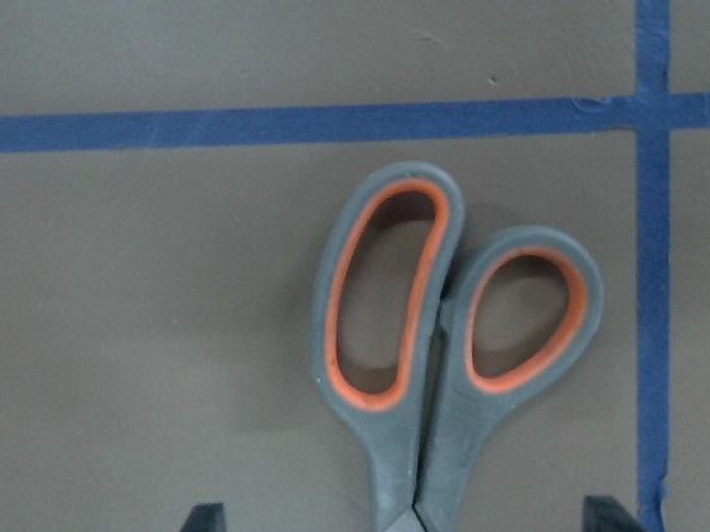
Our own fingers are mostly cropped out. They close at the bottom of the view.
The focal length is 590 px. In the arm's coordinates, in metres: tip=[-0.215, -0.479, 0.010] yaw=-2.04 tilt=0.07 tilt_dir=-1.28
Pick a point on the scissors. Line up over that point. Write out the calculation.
Scissors: pixel (457, 419)
Spot straight below the gripper: (396, 502)
Error right in the picture ≈ 0.017 m
Error up in the picture ≈ 0.024 m
Picture right, in the arm's axes = (cos(yaw), sin(yaw)) = (cos(-2.04), sin(-2.04)) = (-0.452, -0.892)
Picture up, in the arm's axes = (-sin(yaw), cos(yaw)) = (0.892, -0.452)
Move = error right × picture right + error up × picture up = 0.017 × (-0.452, -0.892) + 0.024 × (0.892, -0.452) = (0.014, -0.026) m
New position = tip + move = (-0.215, -0.479) + (0.014, -0.026) = (-0.201, -0.505) m
Distance to move = √(0.014² + (-0.026)²) = 0.030 m
Lined up to begin with (within 0.02 m)? 0.030 ≥ 0.02, so no
